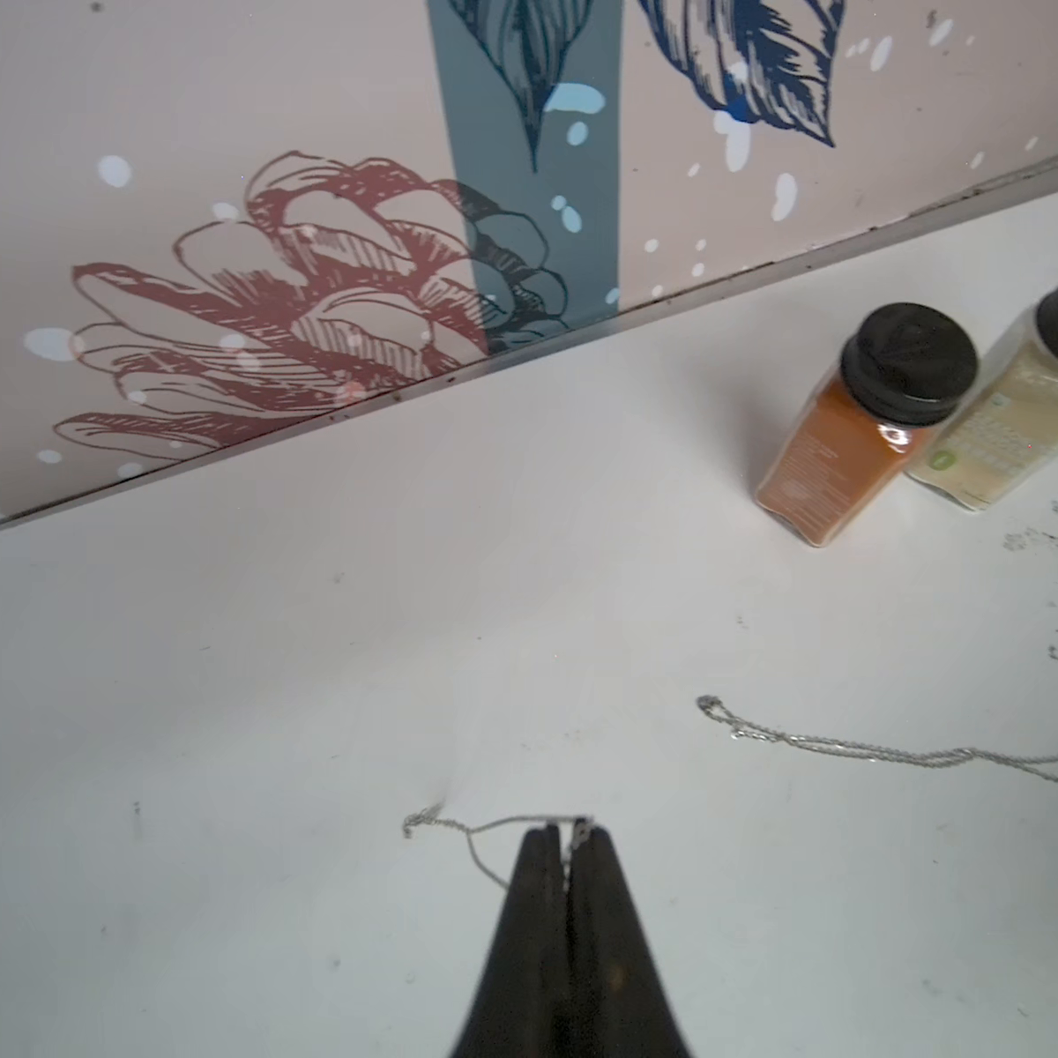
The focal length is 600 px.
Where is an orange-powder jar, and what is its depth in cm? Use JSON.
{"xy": [904, 372], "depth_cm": 20.5}
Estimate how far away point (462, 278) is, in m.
0.319
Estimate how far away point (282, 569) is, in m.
0.284
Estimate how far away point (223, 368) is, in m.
0.303
